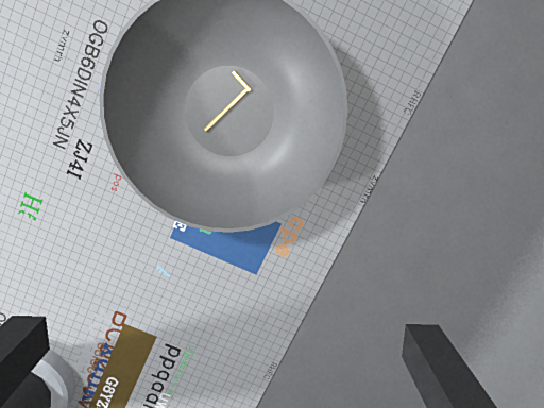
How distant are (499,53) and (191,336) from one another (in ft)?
3.492

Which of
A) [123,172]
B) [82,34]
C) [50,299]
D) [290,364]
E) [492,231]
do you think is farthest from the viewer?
[290,364]

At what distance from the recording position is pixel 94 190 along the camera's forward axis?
37.7 cm

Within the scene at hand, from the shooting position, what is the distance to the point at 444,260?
3.980 ft

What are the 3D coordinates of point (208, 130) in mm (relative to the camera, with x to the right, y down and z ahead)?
(-53, -62, 359)

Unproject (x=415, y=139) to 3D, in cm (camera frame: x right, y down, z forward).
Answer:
(38.2, -17.1, 113.0)

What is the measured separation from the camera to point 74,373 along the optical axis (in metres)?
0.422

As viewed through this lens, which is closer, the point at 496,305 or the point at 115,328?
the point at 115,328

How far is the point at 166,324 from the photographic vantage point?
0.409 metres

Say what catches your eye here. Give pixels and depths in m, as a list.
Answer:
- bowl [196,83]: 0.352 m
- hex key [232,103]: 0.353 m

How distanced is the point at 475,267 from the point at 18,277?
1.165 m

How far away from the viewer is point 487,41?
107.2 cm

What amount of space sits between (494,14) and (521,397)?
1.129 m

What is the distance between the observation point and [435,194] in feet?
3.827

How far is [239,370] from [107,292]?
148 mm

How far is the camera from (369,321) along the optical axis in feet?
4.124

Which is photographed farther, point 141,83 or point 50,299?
point 50,299

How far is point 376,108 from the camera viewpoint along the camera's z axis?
1.188 ft
